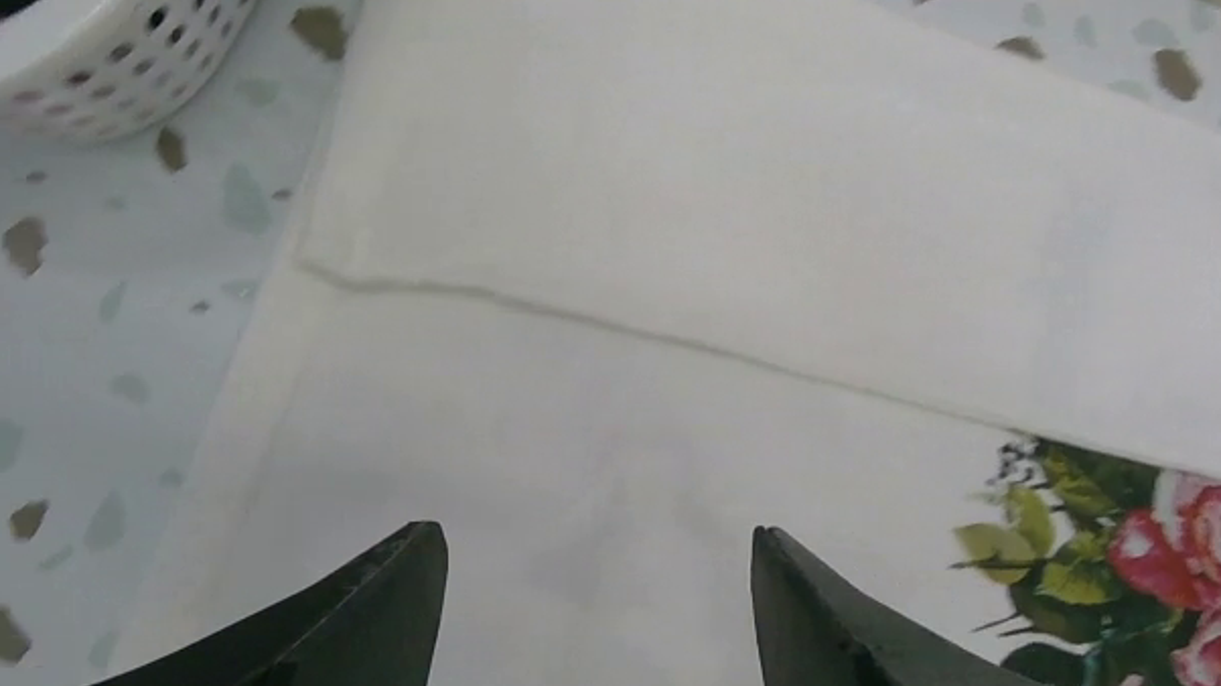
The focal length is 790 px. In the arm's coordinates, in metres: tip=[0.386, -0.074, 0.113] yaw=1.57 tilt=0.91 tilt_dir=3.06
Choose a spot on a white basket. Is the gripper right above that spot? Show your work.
White basket: at (106, 33)
Going straight down, the gripper lands at: (575, 512)
Offset right in the picture ≈ -0.099 m
Offset up in the picture ≈ 0.102 m
Picture right, in the arm's axes = (cos(yaw), sin(yaw)) = (cos(1.57), sin(1.57)) = (0.001, 1.000)
Picture up, in the arm's axes = (-sin(yaw), cos(yaw)) = (-1.000, 0.001)
Move = offset right × picture right + offset up × picture up = -0.099 × (0.001, 1.000) + 0.102 × (-1.000, 0.001) = (-0.102, -0.099) m
Goal = tip + move = (0.386, -0.074) + (-0.102, -0.099) = (0.284, -0.173) m
Distance to move = √((-0.102)² + (-0.099)²) = 0.142 m
Lined up (within 0.02 m)? 0.142 ≥ 0.02, so no
